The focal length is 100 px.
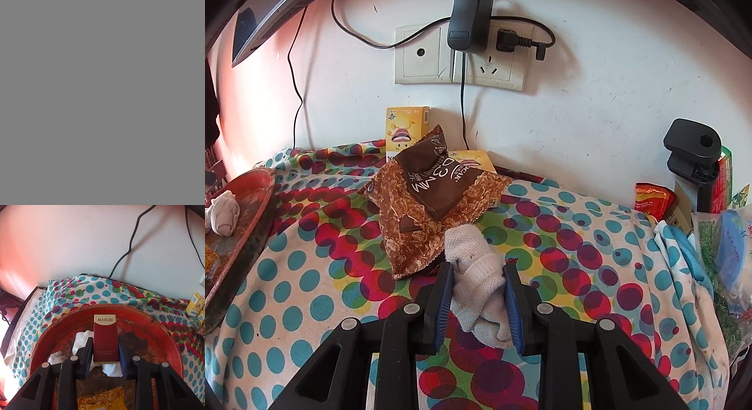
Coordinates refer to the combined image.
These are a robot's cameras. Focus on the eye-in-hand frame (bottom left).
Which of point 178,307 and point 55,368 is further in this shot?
point 178,307

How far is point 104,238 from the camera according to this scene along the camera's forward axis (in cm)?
22.2

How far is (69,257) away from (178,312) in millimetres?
426

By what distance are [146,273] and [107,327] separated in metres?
0.24

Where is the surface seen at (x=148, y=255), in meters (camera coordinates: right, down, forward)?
(0.126, -0.147, 0.218)

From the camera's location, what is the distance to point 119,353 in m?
0.09

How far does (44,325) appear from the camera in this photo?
21.0cm

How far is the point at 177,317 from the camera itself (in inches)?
9.50

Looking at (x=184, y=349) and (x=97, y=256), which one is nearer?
(x=184, y=349)

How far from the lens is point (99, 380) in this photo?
0.493 feet

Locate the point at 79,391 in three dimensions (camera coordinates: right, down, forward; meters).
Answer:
(-0.048, 0.163, 0.133)

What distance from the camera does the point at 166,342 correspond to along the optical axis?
17.3cm

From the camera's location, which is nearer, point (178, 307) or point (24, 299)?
point (178, 307)

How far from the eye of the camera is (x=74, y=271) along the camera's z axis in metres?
0.35

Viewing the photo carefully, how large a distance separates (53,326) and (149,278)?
0.29 meters

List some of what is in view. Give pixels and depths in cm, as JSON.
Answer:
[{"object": "red tray", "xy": [161, 331], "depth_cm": 18.1}, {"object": "red box", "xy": [105, 339], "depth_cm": 9.9}]

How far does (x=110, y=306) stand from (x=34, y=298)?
0.47 m

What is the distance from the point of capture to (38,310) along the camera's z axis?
0.41m
